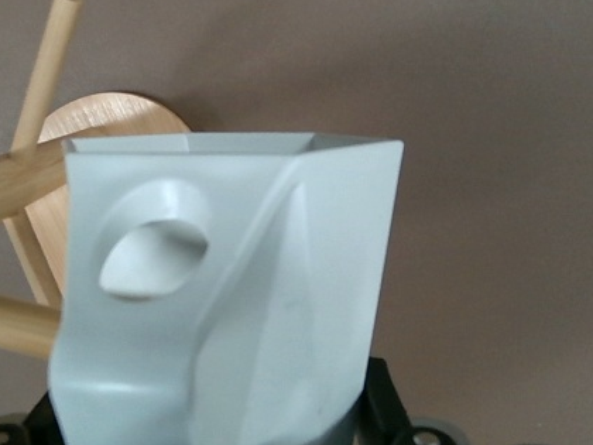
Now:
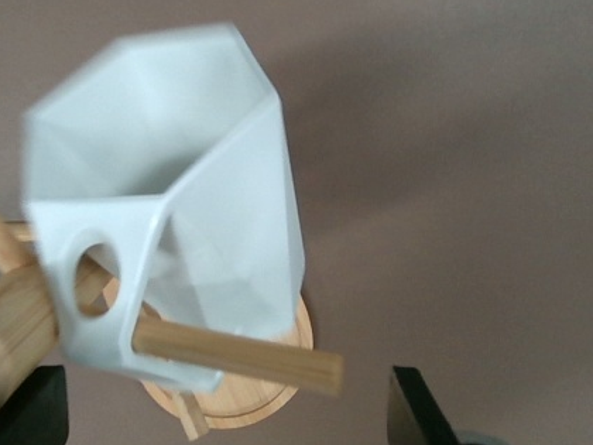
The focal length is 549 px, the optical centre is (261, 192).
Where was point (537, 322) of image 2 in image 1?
[514, 272]
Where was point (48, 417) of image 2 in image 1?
on the gripper
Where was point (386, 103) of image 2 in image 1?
[339, 34]
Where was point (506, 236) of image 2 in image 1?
[478, 179]
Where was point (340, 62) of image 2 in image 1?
out of view
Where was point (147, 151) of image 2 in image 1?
moved
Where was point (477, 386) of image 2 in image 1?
[450, 342]
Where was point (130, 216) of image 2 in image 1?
moved
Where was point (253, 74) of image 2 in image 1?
moved
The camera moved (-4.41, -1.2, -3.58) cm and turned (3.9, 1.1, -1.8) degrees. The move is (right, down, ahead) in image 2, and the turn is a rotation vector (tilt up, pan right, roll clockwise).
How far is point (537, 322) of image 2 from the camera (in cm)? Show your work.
Match in image 1: (514, 272)
Lens distortion: small
With the camera's turn undone = (514, 272) rotated by (-3.9, -1.1, 1.8) degrees = (501, 318)
Disparity in x = 501 - 537 = -36 px
Pixels from centre = 501 - 261 = 240 px
Depth = (focal length × move right - pixels from centre × move ahead) / disparity = (549 × (-4.41) - 240 × (-3.58)) / (-36) = (-2421.09 - (-859.2)) / (-36) = -1561.89 / (-36) = 43.4 cm
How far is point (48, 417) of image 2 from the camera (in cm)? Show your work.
Match in image 1: it moves with the camera, so can't triangulate
Depth ≈ 13.8 cm
